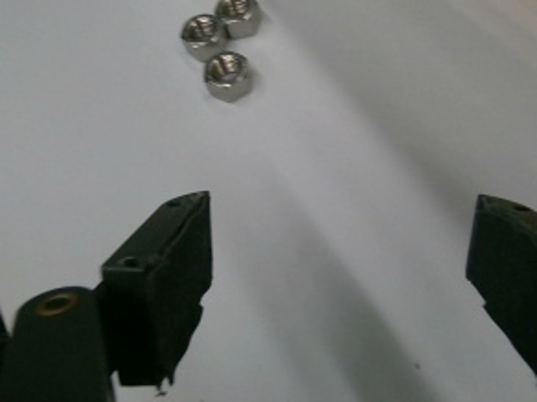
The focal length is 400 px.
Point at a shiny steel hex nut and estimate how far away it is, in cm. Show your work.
Location: (205, 37)
Edge pixels: (185, 47), (223, 24)
Span in pixels = √((223 - 185)² + (47 - 24)²) = 44 px
Actual span ≈ 2.2 cm
Depth = focal length · actual span / span in pixels = 400 · 2.2 / 44 = 20.0 cm
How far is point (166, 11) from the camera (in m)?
0.22
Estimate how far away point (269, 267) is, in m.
0.16
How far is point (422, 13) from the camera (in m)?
0.20
